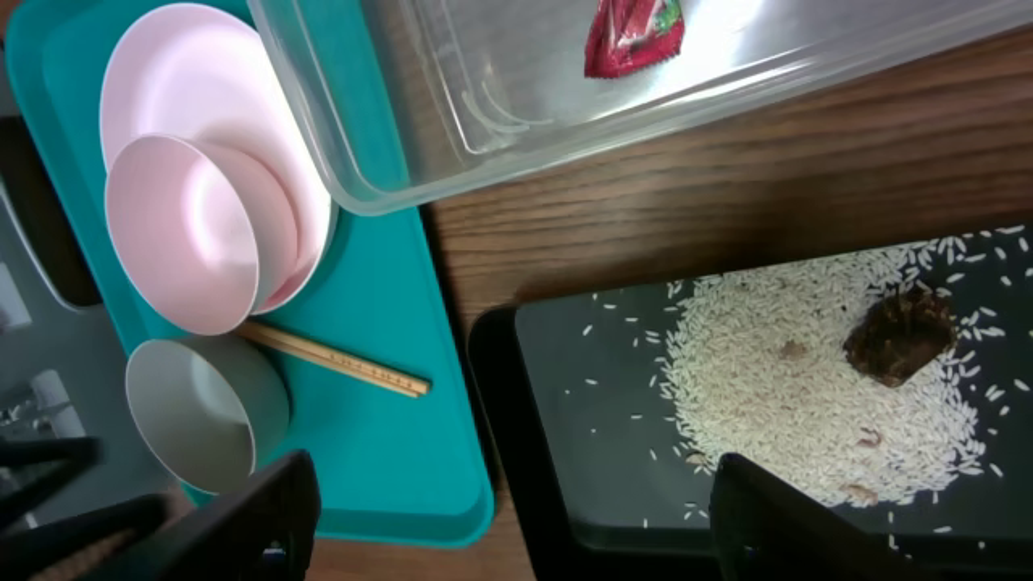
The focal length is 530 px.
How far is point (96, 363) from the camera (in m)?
0.415
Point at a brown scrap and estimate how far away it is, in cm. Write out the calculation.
Position in the image: (899, 336)
Edges: (860, 370), (943, 298)
Apparent span = √((943 - 860)² + (370 - 298)²) = 110 px
Actual span ≈ 4.5 cm
Depth = focal length × actual span / apparent span = 530 × 4.5 / 110 = 21.7 cm
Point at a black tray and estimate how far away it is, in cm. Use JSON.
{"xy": [598, 402], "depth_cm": 29.2}
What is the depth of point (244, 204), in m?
0.278
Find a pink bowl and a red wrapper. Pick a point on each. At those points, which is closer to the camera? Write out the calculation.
Pink bowl: at (184, 234), depth ≈ 35.9 cm
Red wrapper: at (635, 37), depth ≈ 22.1 cm
Depths: 22.1 < 35.9
Closer: red wrapper
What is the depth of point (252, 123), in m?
0.317
